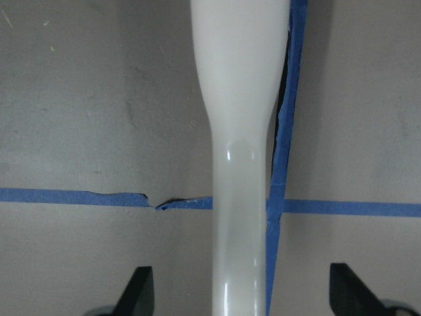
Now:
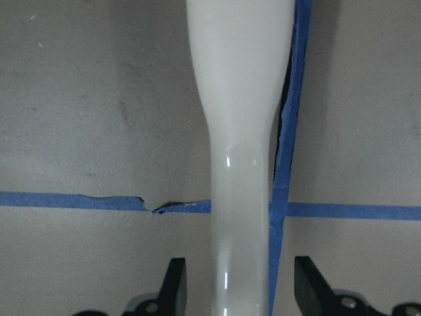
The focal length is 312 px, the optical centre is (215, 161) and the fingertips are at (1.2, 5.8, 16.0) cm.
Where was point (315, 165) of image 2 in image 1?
[310, 163]
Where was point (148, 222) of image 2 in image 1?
[151, 218]
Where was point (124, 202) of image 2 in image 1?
[129, 198]
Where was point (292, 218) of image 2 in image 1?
[289, 215]
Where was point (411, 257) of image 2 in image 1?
[403, 252]
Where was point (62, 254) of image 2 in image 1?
[68, 249]
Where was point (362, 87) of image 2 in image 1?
[354, 90]
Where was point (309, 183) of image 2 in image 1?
[304, 180]
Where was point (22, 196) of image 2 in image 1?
[31, 193]
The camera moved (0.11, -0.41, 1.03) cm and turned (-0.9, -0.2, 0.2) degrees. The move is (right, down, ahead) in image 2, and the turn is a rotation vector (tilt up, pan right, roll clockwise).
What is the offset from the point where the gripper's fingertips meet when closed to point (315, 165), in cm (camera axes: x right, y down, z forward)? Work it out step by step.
Same point in image 1: (310, 163)
Lens distortion: small
Without the rotation = (310, 163) rotated by (0.9, 0.2, -0.2) degrees = (311, 158)
Shift in y = 158 - 165 = -7 px, too small to triangulate
Estimated depth ≈ 18.4 cm
Right of the camera = (x - centre x) · depth / focal length = (315 - 215) · 18.4 / 312 = 5.9 cm
Down from the camera = (y - centre y) · depth / focal length = (165 - 161) · 18.4 / 312 = 0.2 cm
From the fingertips = (right, down, depth) - fingertips = (5.9, 0.2, 18.4) - (1.2, 5.8, 16.0) = (4.7, -5.6, 2.4) cm
Between the fingers? no
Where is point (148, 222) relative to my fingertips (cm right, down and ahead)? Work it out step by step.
Same point in image 1: (151, 218)
Lens distortion: small
Without the rotation = (151, 218) rotated by (0.9, 0.2, -0.2) degrees = (152, 213)
Shift in y = 213 - 222 = -9 px, too small to triangulate
Estimated depth ≈ 20.1 cm
Right of the camera = (x - centre x) · depth / focal length = (148 - 215) · 20.1 / 312 = -4.3 cm
Down from the camera = (y - centre y) · depth / focal length = (222 - 161) · 20.1 / 312 = 3.9 cm
From the fingertips = (right, down, depth) - fingertips = (-4.3, 3.9, 20.1) - (1.2, 5.8, 16.0) = (-5.5, -1.9, 4.1) cm
Between the fingers? no
